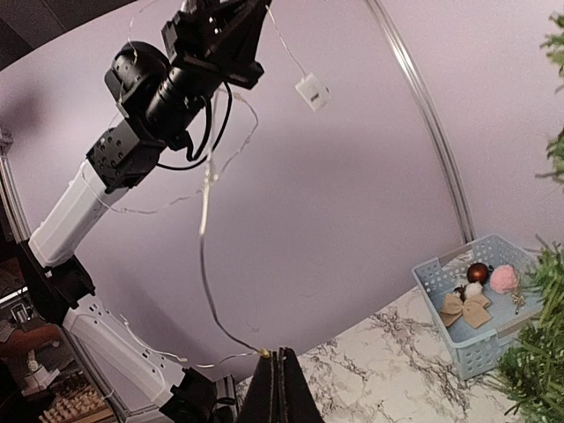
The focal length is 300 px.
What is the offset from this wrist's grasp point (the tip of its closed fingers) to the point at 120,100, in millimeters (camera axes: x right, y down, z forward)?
(-184, -181, 219)

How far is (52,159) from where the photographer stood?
0.54m

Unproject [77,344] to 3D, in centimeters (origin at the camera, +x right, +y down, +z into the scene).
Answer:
(-44.0, 30.2, 53.6)

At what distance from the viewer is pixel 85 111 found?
55.0 centimetres

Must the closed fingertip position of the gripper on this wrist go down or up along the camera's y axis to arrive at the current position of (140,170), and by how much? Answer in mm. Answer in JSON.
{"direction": "up", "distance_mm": 99}

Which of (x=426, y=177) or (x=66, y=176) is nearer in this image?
(x=66, y=176)

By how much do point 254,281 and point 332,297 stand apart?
0.19m

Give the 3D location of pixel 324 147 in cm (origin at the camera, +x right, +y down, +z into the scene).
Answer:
(11.3, -13.9, 67.1)

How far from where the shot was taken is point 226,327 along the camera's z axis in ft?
2.07

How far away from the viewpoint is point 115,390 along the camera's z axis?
0.56m

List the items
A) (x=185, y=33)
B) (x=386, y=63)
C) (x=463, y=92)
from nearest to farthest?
(x=185, y=33), (x=463, y=92), (x=386, y=63)

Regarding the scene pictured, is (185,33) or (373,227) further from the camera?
(373,227)

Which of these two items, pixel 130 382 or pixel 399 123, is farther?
pixel 399 123

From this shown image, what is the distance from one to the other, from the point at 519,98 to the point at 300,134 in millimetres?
490

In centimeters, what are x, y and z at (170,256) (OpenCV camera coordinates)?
(-21.7, 9.9, 60.5)

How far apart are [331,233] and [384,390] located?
0.36m

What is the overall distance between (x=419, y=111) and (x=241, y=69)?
632mm

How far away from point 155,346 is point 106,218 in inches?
11.79

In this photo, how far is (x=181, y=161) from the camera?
607 mm

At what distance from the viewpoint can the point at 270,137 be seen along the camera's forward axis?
64.5 cm

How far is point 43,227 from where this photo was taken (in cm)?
34.4

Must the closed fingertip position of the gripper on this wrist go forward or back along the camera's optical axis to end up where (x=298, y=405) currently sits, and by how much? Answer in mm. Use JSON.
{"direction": "back", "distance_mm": 32}

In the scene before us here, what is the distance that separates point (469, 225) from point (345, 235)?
1.273 feet

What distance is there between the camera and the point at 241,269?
637mm

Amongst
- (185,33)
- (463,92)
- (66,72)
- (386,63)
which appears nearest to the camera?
(185,33)

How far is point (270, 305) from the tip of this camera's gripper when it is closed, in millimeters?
580

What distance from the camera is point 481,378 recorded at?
31.6cm
